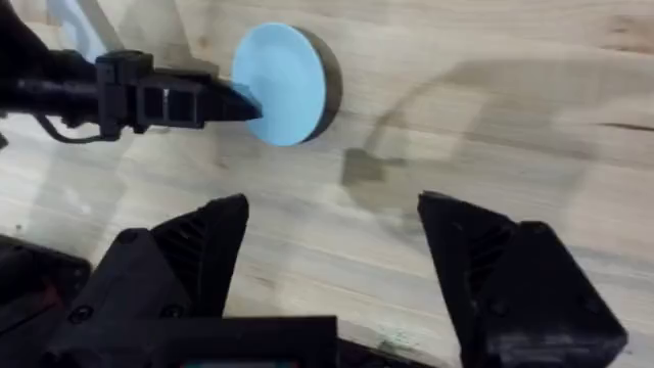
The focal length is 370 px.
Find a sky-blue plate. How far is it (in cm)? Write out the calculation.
Position in the image: (278, 70)
Edges: (260, 26), (302, 141)
Span in the image = sqrt((302 - 260)**2 + (141 - 26)**2) = 122 px
Physical span ~ 11.6 cm
Depth = focal length * physical span / span in the image = 370 * 11.6 / 122 = 35.2 cm
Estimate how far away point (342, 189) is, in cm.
38.3
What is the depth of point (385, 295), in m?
0.39
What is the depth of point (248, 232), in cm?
42.1
